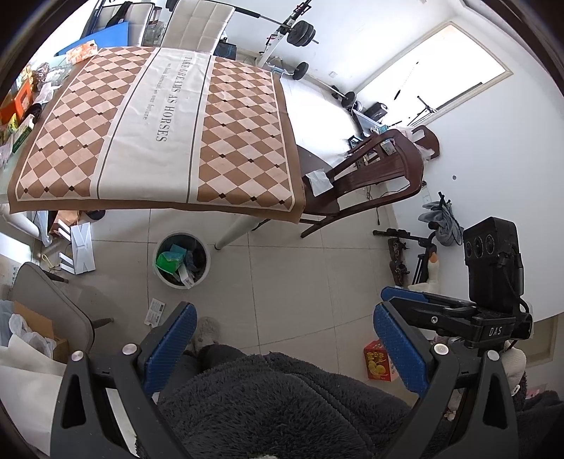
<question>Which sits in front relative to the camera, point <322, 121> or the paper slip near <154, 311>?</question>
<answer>the paper slip near <154, 311></answer>
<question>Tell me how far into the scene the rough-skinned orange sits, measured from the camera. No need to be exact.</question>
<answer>not in view</answer>
